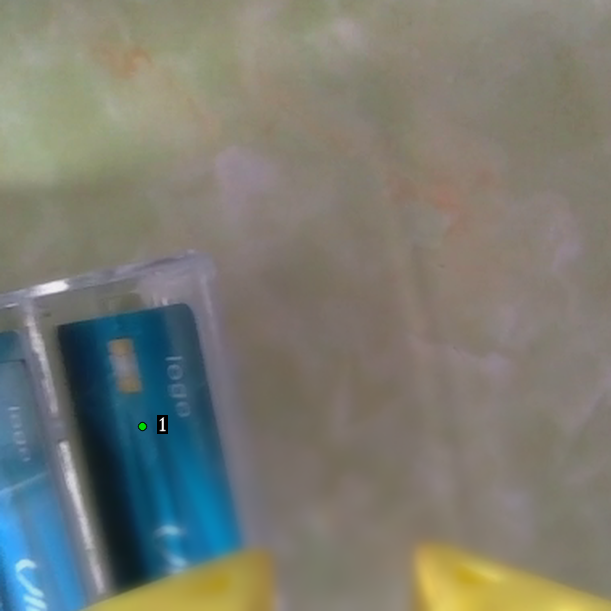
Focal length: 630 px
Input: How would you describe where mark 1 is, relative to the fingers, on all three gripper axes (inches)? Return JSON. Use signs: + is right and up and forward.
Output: {"right_in": -1.5, "up_in": 0.2, "forward_in": 1.3}
